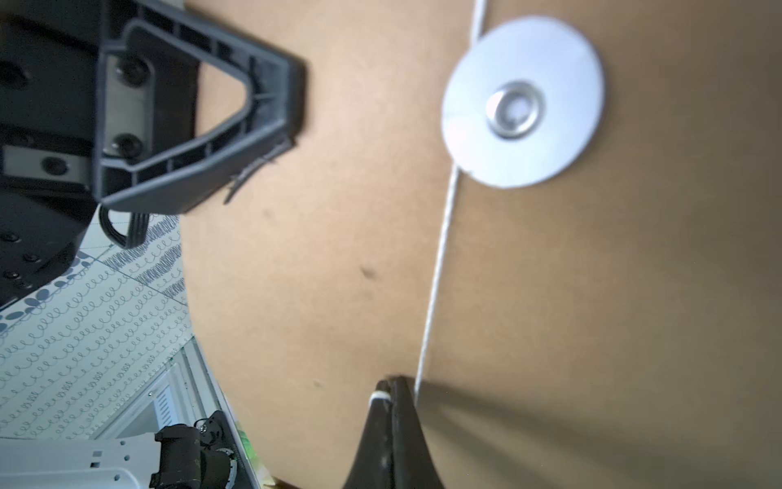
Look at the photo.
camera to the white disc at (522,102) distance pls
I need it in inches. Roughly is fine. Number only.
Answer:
2
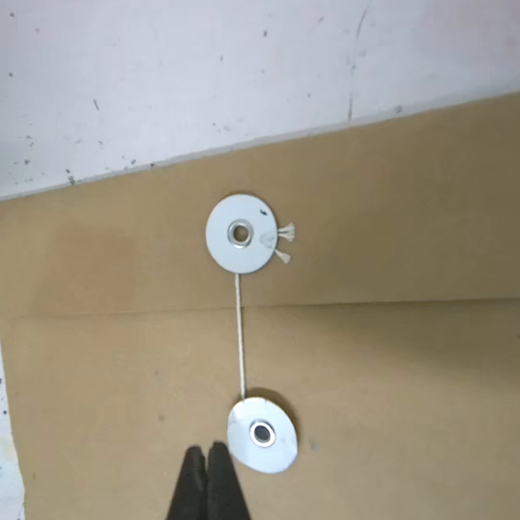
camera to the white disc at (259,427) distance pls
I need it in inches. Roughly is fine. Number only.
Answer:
5
